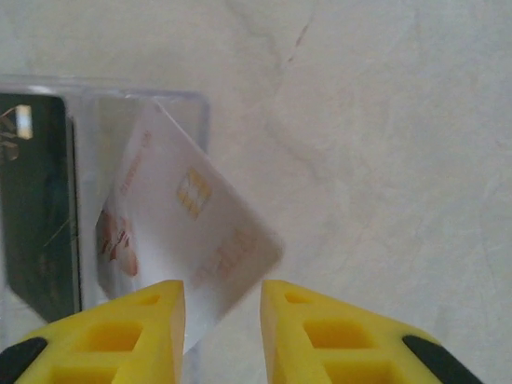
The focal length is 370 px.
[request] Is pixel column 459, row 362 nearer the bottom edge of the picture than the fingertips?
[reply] yes
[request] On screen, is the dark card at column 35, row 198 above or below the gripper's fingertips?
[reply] above
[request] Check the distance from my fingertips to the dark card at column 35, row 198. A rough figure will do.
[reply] 10 cm
